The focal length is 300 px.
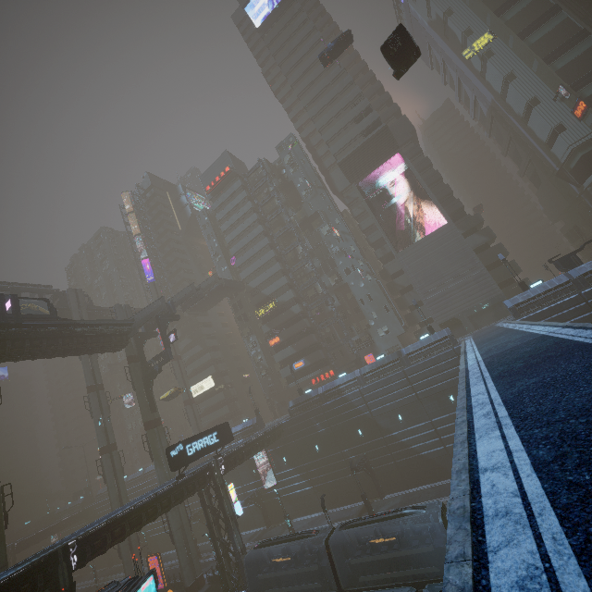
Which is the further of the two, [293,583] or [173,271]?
[173,271]

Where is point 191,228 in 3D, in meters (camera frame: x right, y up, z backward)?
(-28.06, 18.33, -79.81)

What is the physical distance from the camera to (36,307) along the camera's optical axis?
3500 cm

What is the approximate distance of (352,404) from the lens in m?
37.3

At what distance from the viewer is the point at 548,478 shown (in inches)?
141

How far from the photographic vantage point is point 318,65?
5297cm

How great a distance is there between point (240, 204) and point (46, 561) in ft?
185

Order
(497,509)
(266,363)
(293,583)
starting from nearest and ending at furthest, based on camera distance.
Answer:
(497,509) → (293,583) → (266,363)

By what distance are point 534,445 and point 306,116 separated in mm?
68110

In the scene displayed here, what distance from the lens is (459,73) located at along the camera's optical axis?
61.8 meters

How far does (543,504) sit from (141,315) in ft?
138

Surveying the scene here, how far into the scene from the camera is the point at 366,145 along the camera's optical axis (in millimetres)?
47688

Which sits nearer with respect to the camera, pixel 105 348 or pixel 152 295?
pixel 105 348

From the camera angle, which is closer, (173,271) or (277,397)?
(277,397)

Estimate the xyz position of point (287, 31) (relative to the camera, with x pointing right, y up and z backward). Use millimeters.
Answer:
(-1683, 50576, -56688)

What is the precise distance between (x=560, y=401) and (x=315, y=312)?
1938 inches

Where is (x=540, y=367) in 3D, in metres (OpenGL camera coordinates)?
(6.97, -2.04, -8.44)

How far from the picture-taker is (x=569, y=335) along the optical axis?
10.9 meters

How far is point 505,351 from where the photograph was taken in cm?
1388

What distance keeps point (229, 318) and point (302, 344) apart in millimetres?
31592

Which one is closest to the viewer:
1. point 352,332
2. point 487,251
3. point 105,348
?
point 105,348

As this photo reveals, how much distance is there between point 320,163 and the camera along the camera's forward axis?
59.9 meters

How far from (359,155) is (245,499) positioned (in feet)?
178
